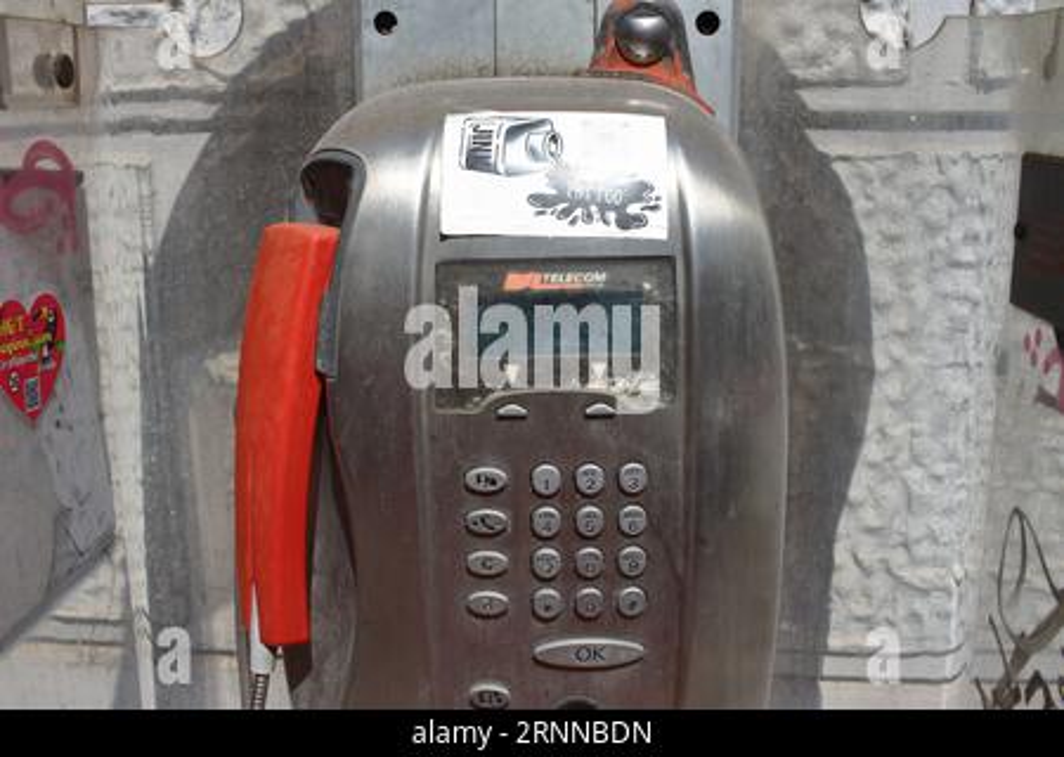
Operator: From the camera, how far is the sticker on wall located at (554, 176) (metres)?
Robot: 0.799m
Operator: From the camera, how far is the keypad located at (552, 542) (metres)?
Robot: 0.804m
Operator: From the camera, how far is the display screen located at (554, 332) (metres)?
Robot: 0.793m
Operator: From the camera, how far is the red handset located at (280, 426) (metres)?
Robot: 0.821m
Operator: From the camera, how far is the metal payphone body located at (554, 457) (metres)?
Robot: 0.797m
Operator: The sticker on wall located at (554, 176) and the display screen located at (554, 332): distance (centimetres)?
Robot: 7.8cm
